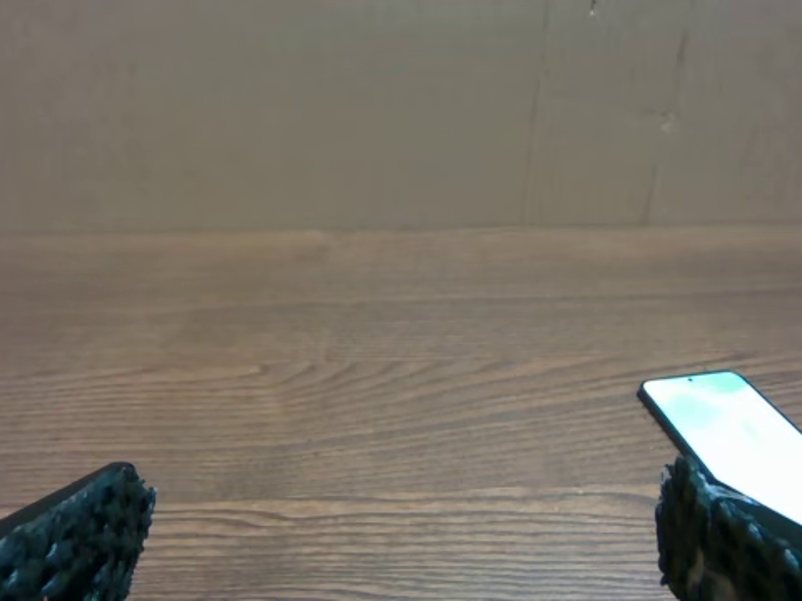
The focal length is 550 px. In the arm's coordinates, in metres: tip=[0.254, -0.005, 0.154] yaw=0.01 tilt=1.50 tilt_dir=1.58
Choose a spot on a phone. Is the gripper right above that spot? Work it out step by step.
Phone: pixel (727, 426)
Going straight down, the gripper lands: below the picture
Gap right in the picture: about 0.198 m
Gap up in the picture: about 0.186 m
Picture right, in the arm's axes = (cos(yaw), sin(yaw)) = (cos(0.01), sin(0.01)) = (1.000, 0.010)
Picture up, in the arm's axes = (-sin(yaw), cos(yaw)) = (-0.010, 1.000)
Move = gap right * picture right + gap up * picture up = 0.198 * (1.000, 0.010) + 0.186 * (-0.010, 1.000) = (0.196, 0.188) m
Goal = tip + move = (0.254, -0.005) + (0.196, 0.188) = (0.450, 0.183) m
Length of the move = sqrt(0.196^2 + 0.188^2) = 0.272 m
Lined up (within 0.02 m)? 0.272 >= 0.02, so no
